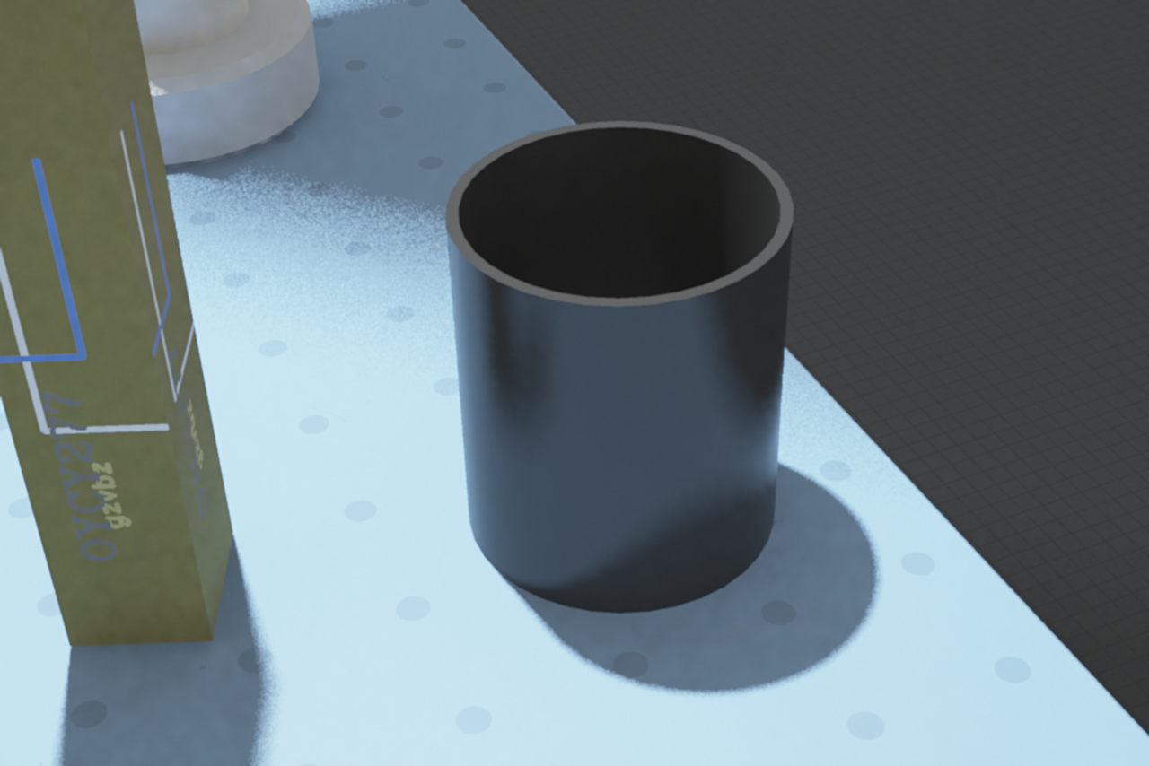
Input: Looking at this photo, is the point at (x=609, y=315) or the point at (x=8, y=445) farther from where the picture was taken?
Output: point at (x=8, y=445)
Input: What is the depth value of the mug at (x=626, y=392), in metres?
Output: 0.403
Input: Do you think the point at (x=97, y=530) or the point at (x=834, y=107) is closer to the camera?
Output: point at (x=97, y=530)
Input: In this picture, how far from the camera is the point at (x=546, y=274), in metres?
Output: 0.473
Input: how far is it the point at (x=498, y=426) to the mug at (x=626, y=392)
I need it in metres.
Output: 0.038
